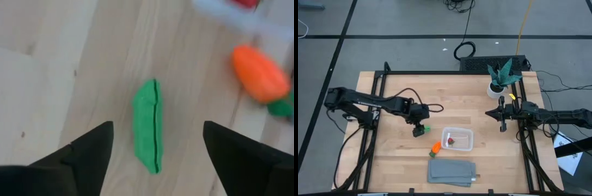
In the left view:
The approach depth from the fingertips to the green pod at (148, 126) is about 2.6in.
